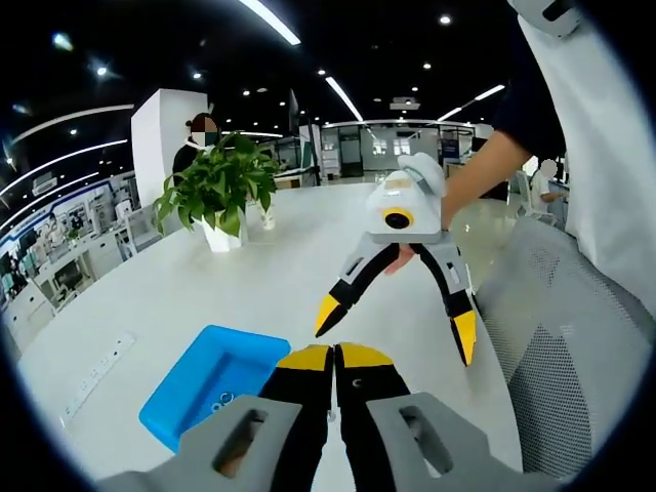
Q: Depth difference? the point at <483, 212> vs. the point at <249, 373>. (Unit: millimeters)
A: 3228 mm.
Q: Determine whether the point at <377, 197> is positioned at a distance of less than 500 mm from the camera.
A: Yes.
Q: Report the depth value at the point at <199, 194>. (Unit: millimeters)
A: 460 mm.
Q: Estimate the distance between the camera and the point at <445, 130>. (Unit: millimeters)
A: 4744 mm.
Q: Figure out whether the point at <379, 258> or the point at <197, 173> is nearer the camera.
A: The point at <379, 258>.
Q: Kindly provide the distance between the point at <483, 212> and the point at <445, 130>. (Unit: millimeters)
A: 2841 mm.
